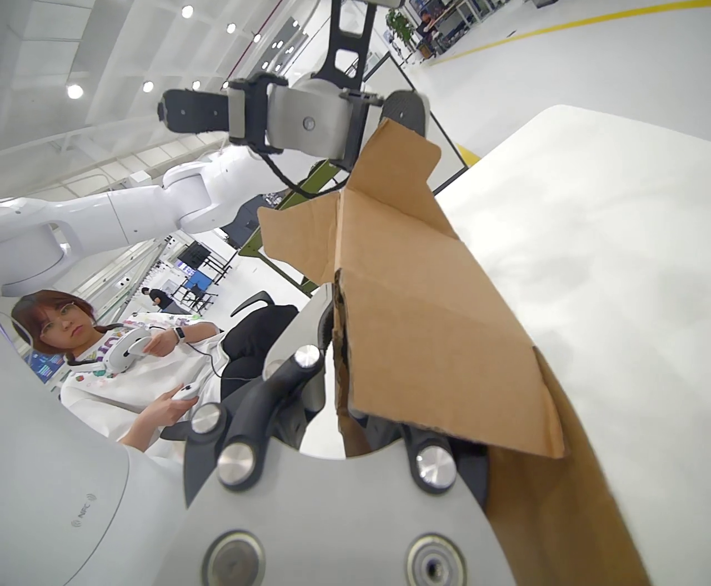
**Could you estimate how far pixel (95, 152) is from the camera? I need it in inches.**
The camera is 173.4 in from pixel (95, 152).

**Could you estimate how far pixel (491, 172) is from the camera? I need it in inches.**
The camera is 16.9 in from pixel (491, 172).

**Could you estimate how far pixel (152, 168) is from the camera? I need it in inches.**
The camera is 203.7 in from pixel (152, 168).

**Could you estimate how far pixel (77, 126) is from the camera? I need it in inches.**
The camera is 153.9 in from pixel (77, 126).

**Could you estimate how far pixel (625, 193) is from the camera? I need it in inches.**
The camera is 9.5 in from pixel (625, 193).

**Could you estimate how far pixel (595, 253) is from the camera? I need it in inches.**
The camera is 9.3 in from pixel (595, 253).

